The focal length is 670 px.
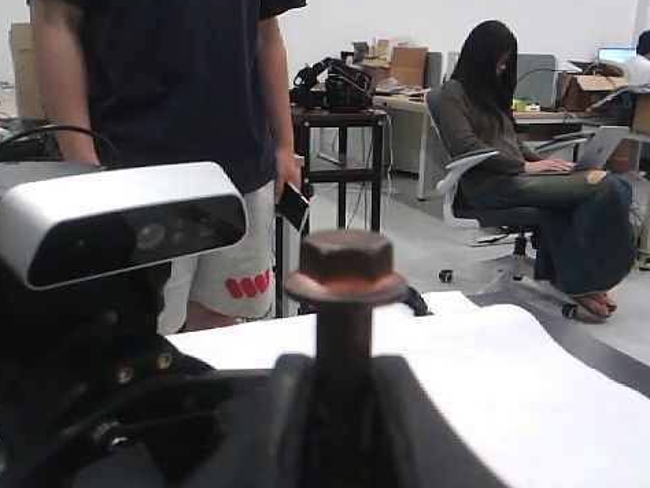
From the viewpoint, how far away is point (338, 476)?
0.109 meters

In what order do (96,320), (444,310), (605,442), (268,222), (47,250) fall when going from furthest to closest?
(268,222)
(444,310)
(605,442)
(96,320)
(47,250)

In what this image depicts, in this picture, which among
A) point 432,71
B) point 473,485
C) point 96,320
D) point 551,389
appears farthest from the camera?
point 432,71

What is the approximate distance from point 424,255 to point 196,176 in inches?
137.11

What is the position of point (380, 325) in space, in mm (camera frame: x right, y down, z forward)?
(63, 92, 760)

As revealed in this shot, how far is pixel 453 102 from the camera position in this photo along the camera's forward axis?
2.945m

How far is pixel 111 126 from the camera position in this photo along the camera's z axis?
1.192 m

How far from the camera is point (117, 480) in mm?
174

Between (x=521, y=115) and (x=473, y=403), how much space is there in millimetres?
3156

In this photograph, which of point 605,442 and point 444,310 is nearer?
point 605,442

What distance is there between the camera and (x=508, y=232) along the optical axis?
10.052 feet

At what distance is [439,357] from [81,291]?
515mm

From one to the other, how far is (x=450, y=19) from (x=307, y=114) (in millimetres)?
3446

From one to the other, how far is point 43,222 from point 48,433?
6.1cm

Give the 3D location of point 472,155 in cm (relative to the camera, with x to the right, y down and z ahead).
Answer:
(64.2, -38.5, 290.1)

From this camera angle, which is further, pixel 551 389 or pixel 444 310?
pixel 444 310

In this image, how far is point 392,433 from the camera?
0.299 feet

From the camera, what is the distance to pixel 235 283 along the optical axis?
1.422 metres

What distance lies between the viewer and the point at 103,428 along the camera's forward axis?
0.189m

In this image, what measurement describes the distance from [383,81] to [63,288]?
4947 millimetres

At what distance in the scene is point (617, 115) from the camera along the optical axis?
3488mm

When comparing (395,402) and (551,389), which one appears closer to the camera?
(395,402)

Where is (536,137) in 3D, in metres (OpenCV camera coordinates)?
(1.122, -0.563, 3.522)
